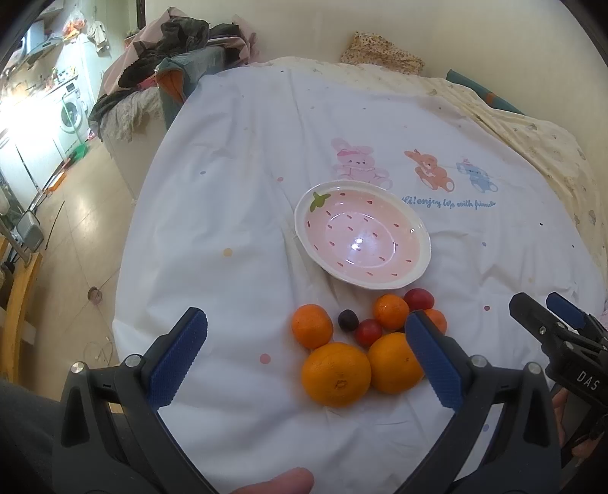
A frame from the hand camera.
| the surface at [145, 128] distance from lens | 22.1in. |
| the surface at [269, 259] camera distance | 10.6in. |
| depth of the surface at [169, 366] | 2.6in. |
